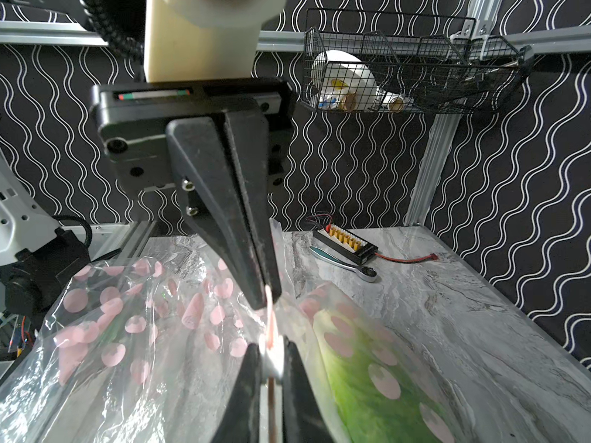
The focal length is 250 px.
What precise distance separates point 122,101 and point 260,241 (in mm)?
81

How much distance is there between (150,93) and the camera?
0.348ft

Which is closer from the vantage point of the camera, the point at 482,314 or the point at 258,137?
the point at 258,137

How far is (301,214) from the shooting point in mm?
698

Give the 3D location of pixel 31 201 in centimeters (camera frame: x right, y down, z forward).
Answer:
(-34.7, -2.4, 29.6)

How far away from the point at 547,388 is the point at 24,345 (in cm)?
72.1

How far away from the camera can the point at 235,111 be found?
0.117 m

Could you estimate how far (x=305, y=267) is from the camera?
527 millimetres

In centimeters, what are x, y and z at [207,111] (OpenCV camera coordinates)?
(-4.1, -4.7, 11.0)

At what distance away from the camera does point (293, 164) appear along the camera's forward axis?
62.5 centimetres

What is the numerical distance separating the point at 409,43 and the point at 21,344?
819mm

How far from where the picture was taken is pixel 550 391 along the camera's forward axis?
0.368 m

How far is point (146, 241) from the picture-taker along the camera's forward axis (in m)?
0.559

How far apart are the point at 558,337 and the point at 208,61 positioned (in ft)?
2.112

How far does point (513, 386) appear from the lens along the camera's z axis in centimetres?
36.7

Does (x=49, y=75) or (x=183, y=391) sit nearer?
(x=183, y=391)
